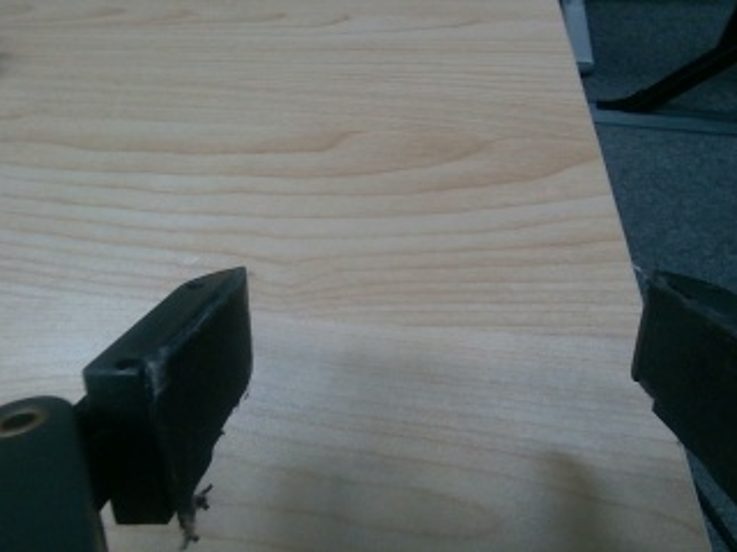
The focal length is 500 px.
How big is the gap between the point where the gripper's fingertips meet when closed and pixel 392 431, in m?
0.032

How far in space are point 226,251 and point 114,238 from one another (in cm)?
3.8

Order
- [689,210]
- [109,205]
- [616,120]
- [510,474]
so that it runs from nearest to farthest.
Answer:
[510,474] → [109,205] → [689,210] → [616,120]

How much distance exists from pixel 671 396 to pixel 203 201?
5.76 inches

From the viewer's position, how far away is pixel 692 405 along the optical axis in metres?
0.077

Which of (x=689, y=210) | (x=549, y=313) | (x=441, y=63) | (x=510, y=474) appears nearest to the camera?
(x=510, y=474)

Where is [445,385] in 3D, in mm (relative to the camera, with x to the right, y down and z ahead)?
(19, 27, 125)

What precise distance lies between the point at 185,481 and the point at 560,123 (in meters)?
0.183

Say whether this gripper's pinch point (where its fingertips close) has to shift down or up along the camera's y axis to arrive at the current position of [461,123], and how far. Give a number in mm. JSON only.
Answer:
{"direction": "up", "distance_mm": 67}

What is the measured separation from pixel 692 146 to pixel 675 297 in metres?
1.321

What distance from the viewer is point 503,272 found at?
14.7cm

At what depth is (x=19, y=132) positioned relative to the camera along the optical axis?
0.200 meters

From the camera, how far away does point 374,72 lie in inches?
8.74

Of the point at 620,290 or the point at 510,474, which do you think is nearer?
the point at 510,474

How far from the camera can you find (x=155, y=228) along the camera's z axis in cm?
16.4

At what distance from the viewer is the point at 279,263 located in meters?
0.152

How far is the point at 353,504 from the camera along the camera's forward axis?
10.8 centimetres

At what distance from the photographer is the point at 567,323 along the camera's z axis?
0.443ft

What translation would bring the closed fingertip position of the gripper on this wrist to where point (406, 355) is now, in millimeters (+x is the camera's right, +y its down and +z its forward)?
(-4, 14, 19)

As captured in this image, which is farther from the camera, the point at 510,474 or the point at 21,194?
the point at 21,194

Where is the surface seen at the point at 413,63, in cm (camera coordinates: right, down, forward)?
(2.1, -9.7, 22.6)

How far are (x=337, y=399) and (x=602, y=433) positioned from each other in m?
0.064

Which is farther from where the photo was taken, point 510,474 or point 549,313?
point 549,313

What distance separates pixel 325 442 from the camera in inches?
4.61

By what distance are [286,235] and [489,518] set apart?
9.9 centimetres

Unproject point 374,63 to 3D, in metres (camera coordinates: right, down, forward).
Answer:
(0.003, -0.097, 0.227)

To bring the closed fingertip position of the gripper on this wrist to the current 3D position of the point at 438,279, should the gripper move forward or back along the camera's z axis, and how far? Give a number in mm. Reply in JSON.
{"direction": "forward", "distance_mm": 34}
